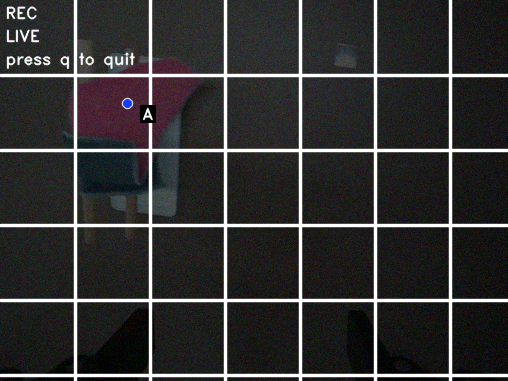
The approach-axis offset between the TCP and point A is 23.1 centimetres.
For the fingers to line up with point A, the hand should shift 16.0 centimetres left.
